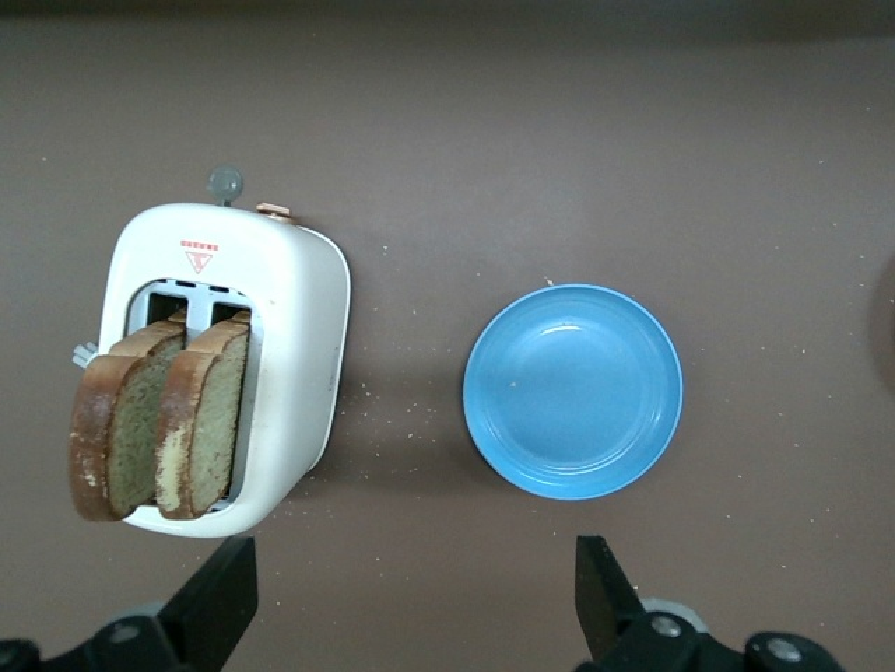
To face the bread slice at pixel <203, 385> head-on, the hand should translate 12.0 centimeters to the left and 2.9 centimeters up.
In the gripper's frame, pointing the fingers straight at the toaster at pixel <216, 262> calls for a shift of 13.8 centimeters to the left and 9.6 centimeters up.
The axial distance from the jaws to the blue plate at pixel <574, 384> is 34.1 centimeters.
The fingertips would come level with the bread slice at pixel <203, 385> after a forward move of 12.0 centimeters.
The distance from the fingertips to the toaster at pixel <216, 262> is 25.0 centimeters.
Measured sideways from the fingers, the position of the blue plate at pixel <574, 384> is 12.3 centimeters to the right.
